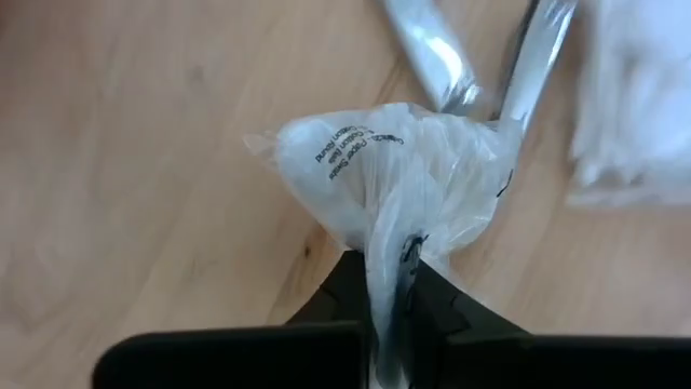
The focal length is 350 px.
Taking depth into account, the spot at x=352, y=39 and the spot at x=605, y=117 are 104 mm apart.
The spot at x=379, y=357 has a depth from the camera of 83 mm.
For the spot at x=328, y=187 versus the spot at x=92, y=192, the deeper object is the spot at x=92, y=192.
